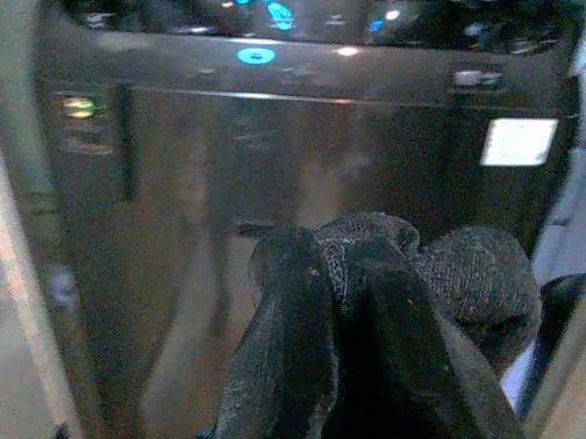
**Question:** Point to a dark grey knitted garment.
**Answer:** (461, 278)

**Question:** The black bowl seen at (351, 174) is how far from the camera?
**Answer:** not found

